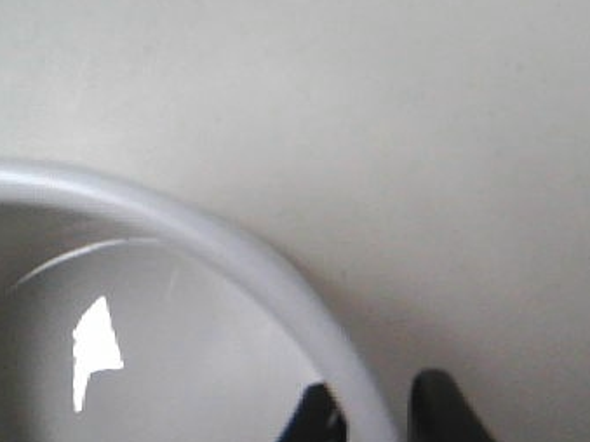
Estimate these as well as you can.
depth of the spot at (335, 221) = 7.1 inches.
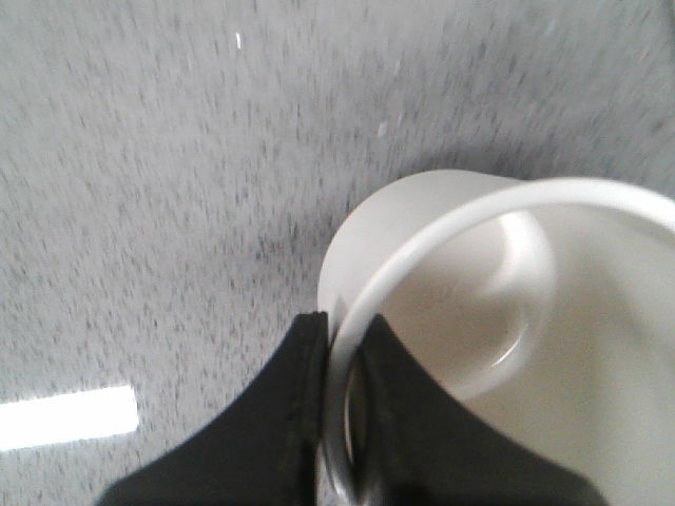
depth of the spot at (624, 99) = 8.5 inches.
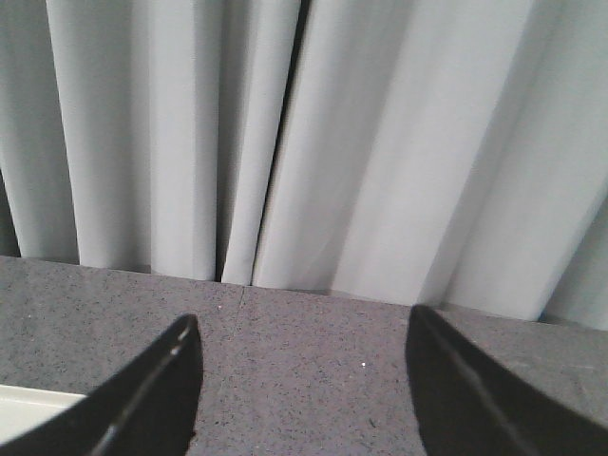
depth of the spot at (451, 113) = 20.7 inches.
